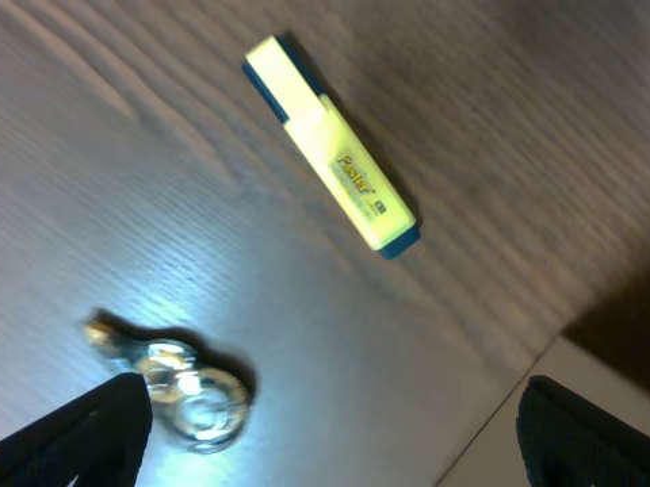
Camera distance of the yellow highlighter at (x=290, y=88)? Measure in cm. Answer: Approx. 19.6 cm
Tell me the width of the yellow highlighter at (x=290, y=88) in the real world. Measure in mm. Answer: Approx. 24 mm
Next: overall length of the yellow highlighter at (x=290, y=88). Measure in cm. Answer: Approx. 11.5 cm
